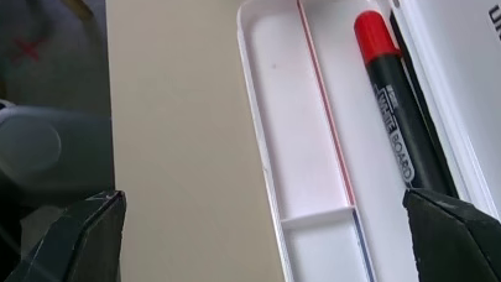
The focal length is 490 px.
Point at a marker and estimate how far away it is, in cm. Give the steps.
Location: (411, 140)
Opposite edges: (381, 112), (415, 100)
Apparent size = sqrt((415 - 381)^2 + (112 - 100)^2) = 36 px
True size: about 1.7 cm
Depth = focal length * true size / apparent size = 490 * 1.7 / 36 = 23.1 cm
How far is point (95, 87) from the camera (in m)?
1.288
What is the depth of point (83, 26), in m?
1.381
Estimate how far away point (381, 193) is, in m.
0.240
